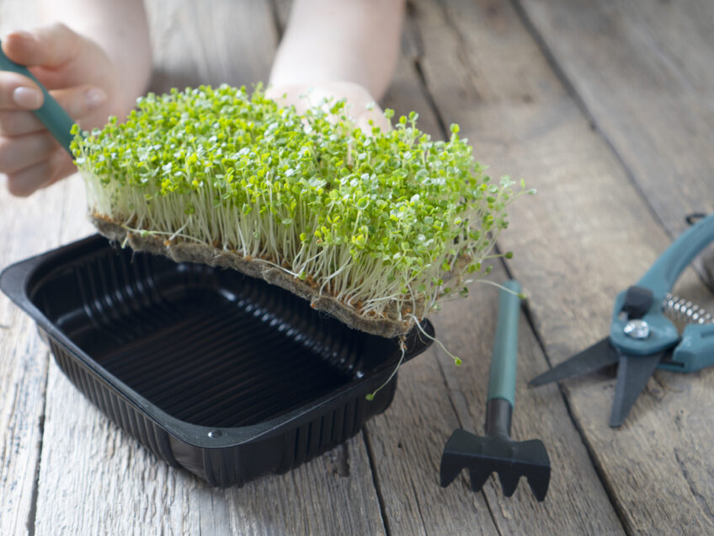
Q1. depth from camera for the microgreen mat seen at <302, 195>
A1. approx. 0.413 m

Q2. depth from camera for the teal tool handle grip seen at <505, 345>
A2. approx. 0.467 m

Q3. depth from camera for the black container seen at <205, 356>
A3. approx. 0.472 m

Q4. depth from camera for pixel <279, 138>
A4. approx. 0.436 m

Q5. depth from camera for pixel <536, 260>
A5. approx. 0.546 m

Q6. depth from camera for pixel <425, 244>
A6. approx. 0.401 m

